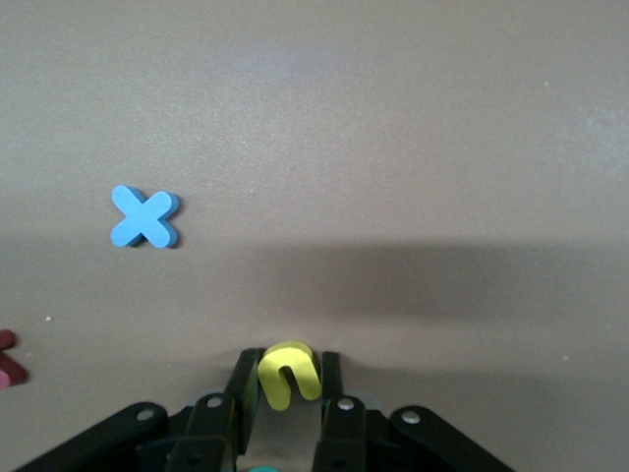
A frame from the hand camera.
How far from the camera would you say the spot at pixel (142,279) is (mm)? Close to 158 millimeters.
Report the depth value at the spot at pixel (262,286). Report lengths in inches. Close to 6.2 inches.
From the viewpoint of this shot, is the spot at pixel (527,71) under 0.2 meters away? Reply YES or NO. YES
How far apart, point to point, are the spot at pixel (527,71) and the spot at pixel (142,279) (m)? My estimate is 0.174 meters.
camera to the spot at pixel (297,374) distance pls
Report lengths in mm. The camera is 151 millimeters from the spot at pixel (297,374).
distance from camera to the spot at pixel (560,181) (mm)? The spot at pixel (560,181) sits about 147 millimeters away.
